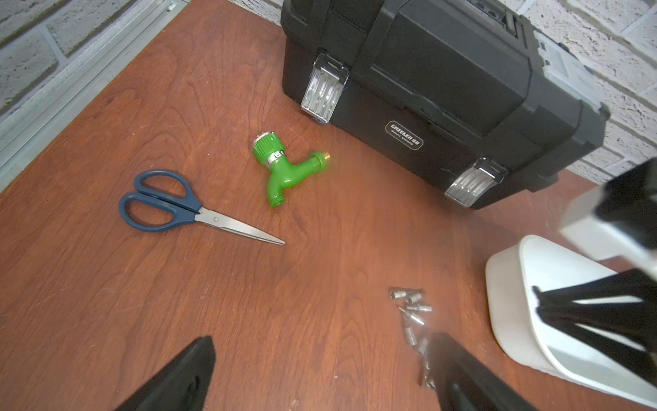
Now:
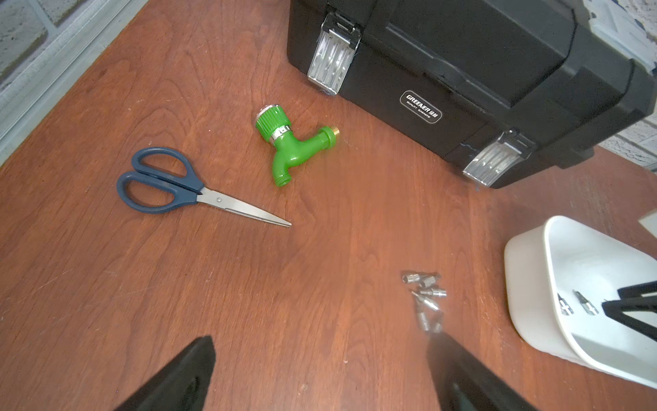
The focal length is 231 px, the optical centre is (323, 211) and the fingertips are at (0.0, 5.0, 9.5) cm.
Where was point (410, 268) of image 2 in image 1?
[397, 284]
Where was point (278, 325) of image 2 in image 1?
[270, 340]
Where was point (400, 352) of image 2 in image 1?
[388, 368]
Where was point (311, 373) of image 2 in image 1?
[302, 388]
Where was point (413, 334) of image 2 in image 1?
[400, 349]
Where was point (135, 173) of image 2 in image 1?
[137, 193]
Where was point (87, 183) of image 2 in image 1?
[89, 203]
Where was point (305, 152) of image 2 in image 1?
[298, 175]
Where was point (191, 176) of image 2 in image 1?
[190, 197]
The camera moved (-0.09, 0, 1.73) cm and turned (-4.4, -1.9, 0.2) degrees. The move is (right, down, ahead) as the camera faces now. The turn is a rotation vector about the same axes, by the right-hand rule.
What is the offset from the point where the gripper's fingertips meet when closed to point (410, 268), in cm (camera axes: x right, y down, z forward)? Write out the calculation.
In image 1: (397, 284)
Lens distortion: small
Corrected for the turn = (397, 284) rotated by (4.4, 1.9, -0.2) degrees = (404, 265)
Parallax in x = 404 − 410 = -6 px, too small to triangulate
Estimated depth ≈ 28.8 cm
Right of the camera ≈ 10.9 cm
Down from the camera ≈ 6.6 cm
From the fingertips = (right, down, depth) − fingertips = (10.9, 6.6, 28.8) − (0.0, 5.0, 9.5) = (10.9, 1.6, 19.3) cm
Between the fingers? no
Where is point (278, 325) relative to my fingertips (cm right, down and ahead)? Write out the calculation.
In image 1: (270, 340)
Lens distortion: small
Corrected for the turn = (270, 340) rotated by (4.4, 1.9, -0.2) degrees = (280, 317)
Parallax in y = 317 − 325 = -8 px, too small to triangulate
Estimated depth ≈ 22.4 cm
Right of the camera ≈ -4.4 cm
Down from the camera ≈ 10.3 cm
From the fingertips = (right, down, depth) − fingertips = (-4.4, 10.3, 22.4) − (0.0, 5.0, 9.5) = (-4.4, 5.3, 12.9) cm
Between the fingers? no
